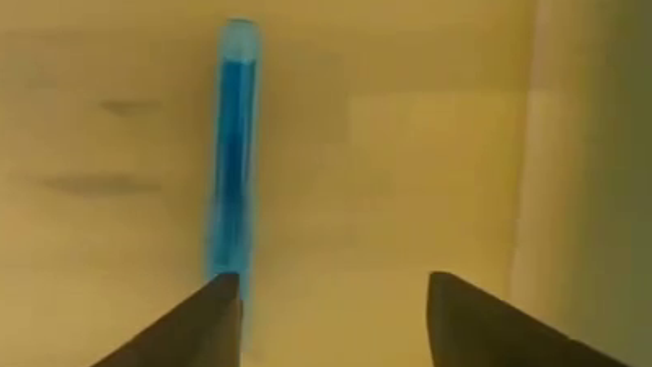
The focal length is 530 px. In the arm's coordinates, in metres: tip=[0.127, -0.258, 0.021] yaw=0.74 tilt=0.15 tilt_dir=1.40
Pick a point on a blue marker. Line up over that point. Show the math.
Blue marker: pixel (229, 253)
Where the gripper would land: (308, 238)
Gap right in the picture: about -0.022 m
Gap up in the picture: about -0.003 m
Picture right, in the arm's axes = (cos(yaw), sin(yaw)) = (cos(0.74), sin(0.74)) = (0.738, 0.674)
Picture up, in the arm's axes = (-sin(yaw), cos(yaw)) = (-0.674, 0.738)
Move = gap right * picture right + gap up * picture up = -0.022 * (0.738, 0.674) + (-0.003) * (-0.674, 0.738) = (-0.014, -0.017) m
New position = tip + move = (0.127, -0.258) + (-0.014, -0.017) = (0.113, -0.275) m
Length of the move = sqrt((-0.014)^2 + (-0.017)^2) = 0.022 m
Lined up already (within 0.02 m)? 0.022 >= 0.02, so no
